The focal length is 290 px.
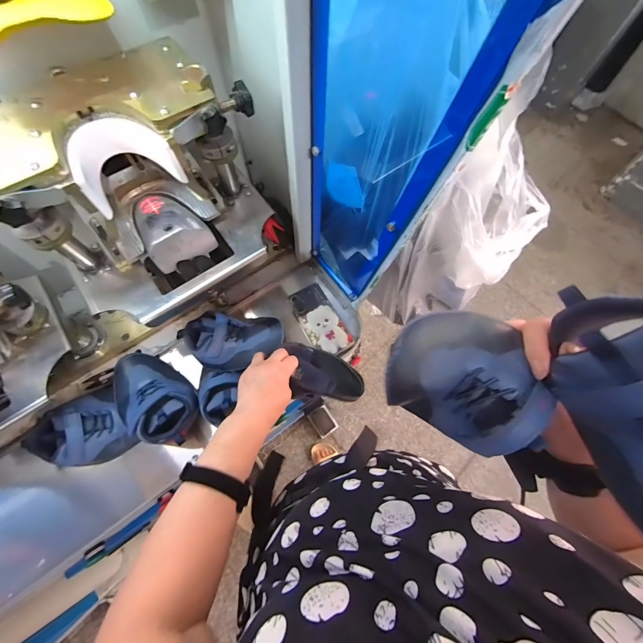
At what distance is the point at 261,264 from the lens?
670mm

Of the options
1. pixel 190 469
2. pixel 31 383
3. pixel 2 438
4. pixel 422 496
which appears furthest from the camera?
pixel 2 438

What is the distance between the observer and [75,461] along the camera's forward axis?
1.596 ft

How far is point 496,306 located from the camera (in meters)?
1.602

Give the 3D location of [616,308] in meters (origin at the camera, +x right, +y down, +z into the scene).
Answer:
(0.213, -0.010, 0.212)

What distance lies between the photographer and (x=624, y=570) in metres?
0.193

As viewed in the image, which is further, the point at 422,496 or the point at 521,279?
the point at 521,279

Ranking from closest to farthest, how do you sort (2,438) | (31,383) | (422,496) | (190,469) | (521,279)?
(422,496)
(190,469)
(31,383)
(2,438)
(521,279)

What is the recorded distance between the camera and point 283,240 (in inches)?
26.08

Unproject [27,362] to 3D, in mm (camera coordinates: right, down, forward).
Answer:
(-438, 61, 439)

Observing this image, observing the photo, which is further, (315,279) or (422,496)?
(315,279)

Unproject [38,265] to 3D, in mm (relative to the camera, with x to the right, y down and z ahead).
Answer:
(-547, -108, 569)

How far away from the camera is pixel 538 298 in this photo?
1.612 metres

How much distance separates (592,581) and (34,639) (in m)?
1.163

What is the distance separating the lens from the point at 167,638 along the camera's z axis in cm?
23.1

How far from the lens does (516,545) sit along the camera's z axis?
0.211m

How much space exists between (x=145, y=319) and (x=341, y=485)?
34.6 cm

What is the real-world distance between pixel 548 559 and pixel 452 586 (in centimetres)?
6.9

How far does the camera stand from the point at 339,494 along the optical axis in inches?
12.48

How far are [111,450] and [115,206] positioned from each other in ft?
1.352

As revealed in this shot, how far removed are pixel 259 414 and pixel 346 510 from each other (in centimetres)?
16.8

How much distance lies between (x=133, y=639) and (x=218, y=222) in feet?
1.588

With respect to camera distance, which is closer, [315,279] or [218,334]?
[218,334]
